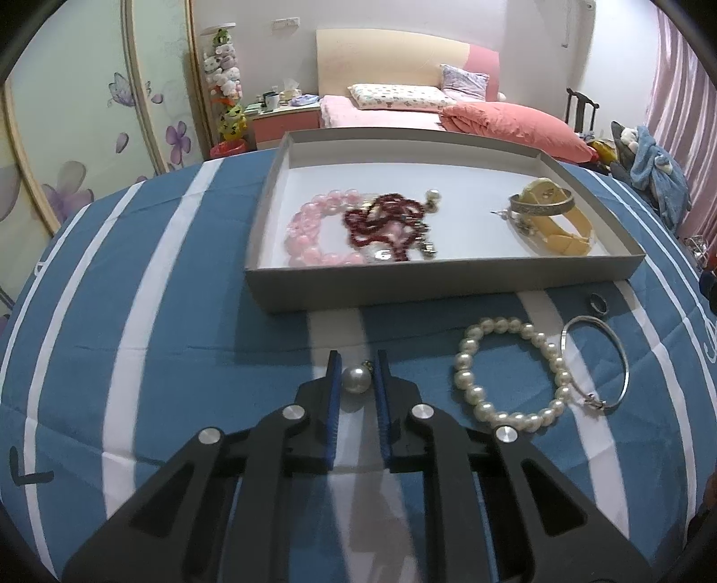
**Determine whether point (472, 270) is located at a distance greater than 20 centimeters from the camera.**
no

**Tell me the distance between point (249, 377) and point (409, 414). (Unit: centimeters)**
8.3 centimeters

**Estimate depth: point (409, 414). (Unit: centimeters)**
7.6 centimeters

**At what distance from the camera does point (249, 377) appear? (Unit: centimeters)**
12.3 centimeters

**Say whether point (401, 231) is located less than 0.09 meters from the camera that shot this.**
no

